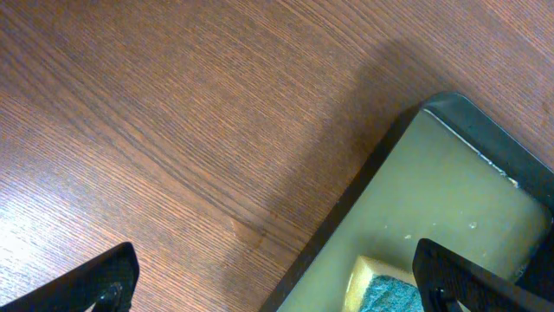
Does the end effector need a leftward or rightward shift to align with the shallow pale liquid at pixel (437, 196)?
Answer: Right.
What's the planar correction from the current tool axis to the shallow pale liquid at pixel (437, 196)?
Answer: 13.8 centimeters right, 6.5 centimeters down.
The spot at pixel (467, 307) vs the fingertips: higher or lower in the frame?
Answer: Lower.
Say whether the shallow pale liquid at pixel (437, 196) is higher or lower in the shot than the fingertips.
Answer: Higher.
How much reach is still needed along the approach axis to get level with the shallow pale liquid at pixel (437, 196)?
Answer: 13.2 centimeters.
